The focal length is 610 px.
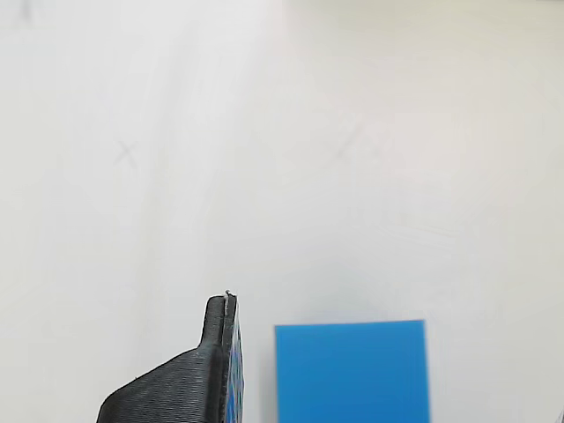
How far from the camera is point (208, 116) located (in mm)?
281

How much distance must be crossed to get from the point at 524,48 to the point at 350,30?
0.313ft

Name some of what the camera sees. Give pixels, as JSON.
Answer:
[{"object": "blue cube", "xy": [351, 370]}]

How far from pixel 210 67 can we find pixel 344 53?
0.218 feet

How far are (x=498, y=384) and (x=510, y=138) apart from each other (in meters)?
0.118

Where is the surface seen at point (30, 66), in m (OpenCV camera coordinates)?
(-0.147, -0.081, 0.294)

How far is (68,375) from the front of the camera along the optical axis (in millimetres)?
241

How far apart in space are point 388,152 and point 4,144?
19.3 centimetres

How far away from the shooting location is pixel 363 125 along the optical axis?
0.915ft

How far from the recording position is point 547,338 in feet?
0.805

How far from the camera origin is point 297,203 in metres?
0.267

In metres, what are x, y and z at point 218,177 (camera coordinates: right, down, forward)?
(-0.036, -0.016, 0.272)

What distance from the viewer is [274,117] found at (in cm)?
28.1

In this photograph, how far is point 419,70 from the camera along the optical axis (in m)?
0.289

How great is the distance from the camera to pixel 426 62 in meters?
0.290
